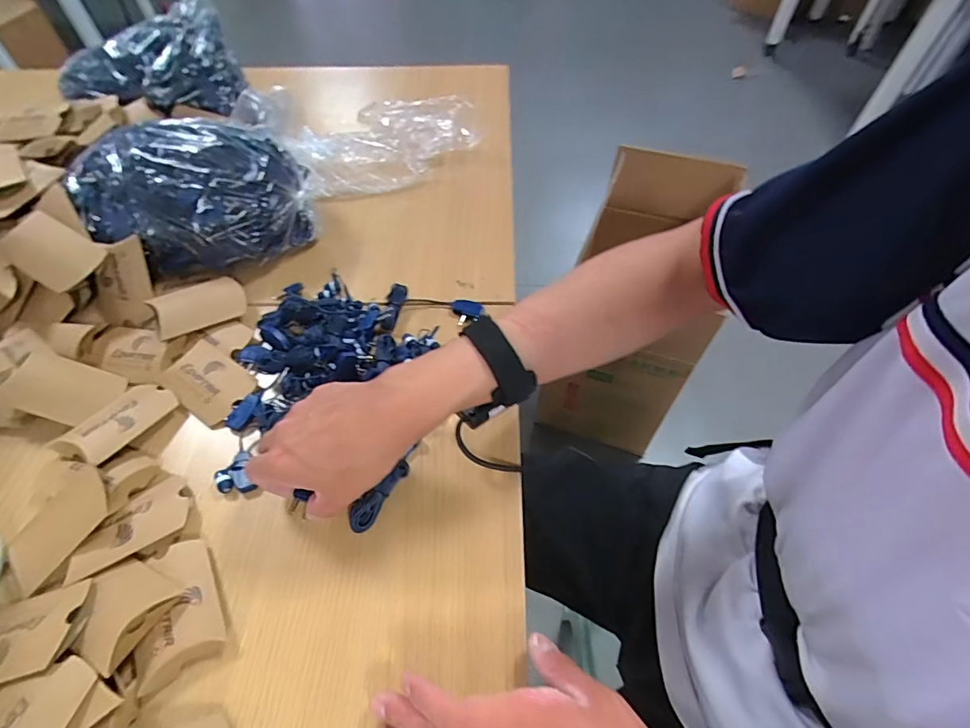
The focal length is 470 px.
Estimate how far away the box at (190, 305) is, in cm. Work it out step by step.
Edges: (157, 319), (244, 291)
Physical size ≈ 9.4 cm
Size in pixels = √((244 - 157)² + (319 - 291)²) = 91 px
Depth = focal length × physical size / size in pixels = 470 × 9.4 / 91 = 48.5 cm
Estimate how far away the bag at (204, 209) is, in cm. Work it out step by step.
Edges: (69, 199), (308, 199)
Physical size ≈ 26.0 cm
Size in pixels = 308 - 69 = 239 px
Depth = focal length × physical size / size in pixels = 470 × 26.0 / 239 = 51.1 cm
